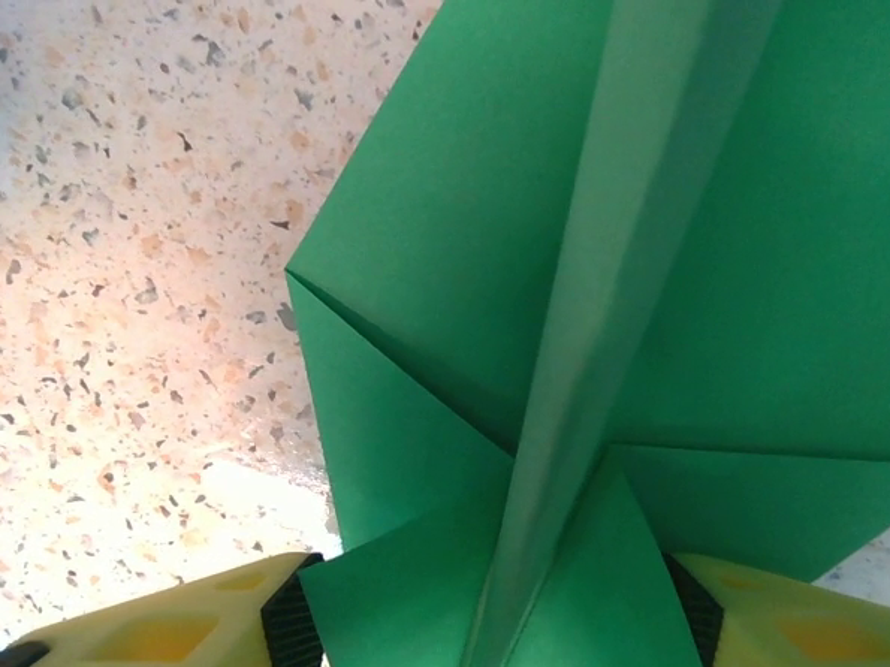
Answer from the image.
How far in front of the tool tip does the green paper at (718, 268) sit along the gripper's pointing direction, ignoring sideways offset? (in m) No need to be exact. 0.02m more.
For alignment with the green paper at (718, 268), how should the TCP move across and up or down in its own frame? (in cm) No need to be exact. It's 4cm right and 5cm up.
